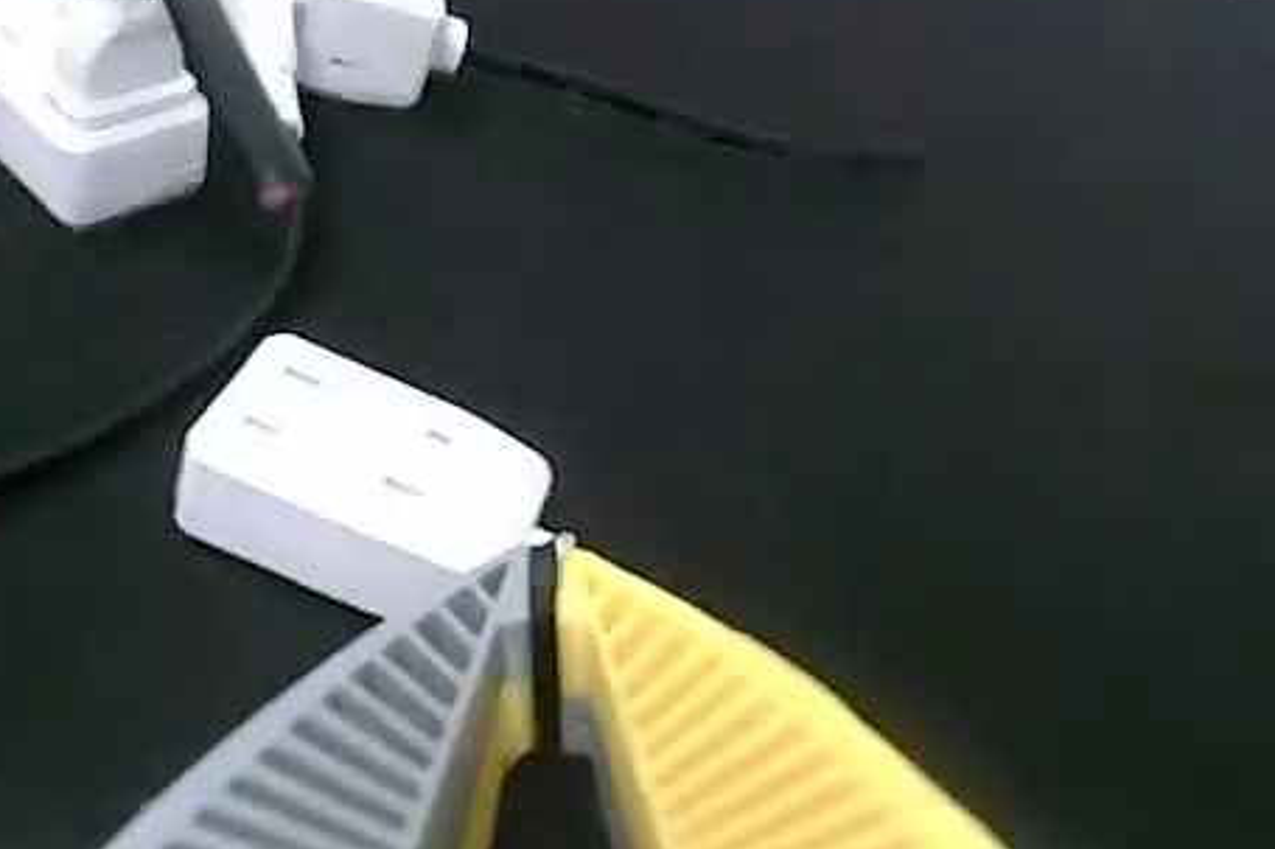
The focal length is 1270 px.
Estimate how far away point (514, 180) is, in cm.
28.0
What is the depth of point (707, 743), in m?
0.101
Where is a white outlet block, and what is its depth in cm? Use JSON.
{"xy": [360, 480], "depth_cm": 18.3}
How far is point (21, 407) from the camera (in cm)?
19.5
